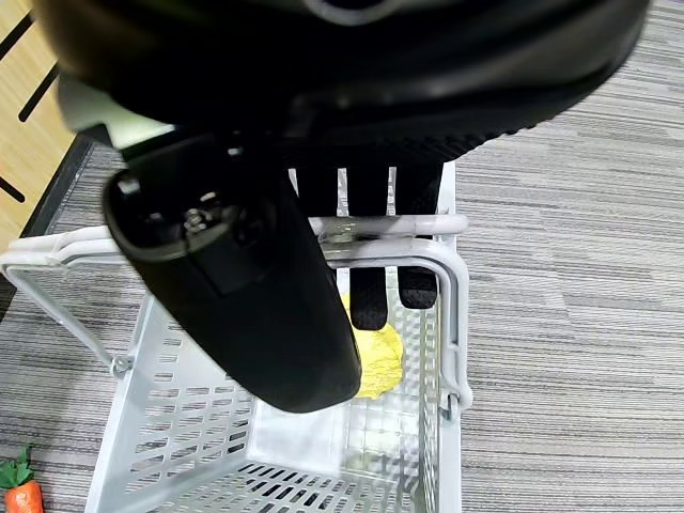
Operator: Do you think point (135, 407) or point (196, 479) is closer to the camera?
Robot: Point (135, 407)
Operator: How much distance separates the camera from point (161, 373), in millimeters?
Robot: 302 millimetres
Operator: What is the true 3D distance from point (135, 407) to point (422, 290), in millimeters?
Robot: 272 millimetres
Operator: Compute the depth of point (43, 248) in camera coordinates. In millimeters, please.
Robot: 189 millimetres
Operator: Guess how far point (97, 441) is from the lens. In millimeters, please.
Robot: 535 millimetres
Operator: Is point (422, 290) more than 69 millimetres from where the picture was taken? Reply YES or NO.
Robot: YES
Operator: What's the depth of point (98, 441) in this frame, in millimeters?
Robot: 535 millimetres
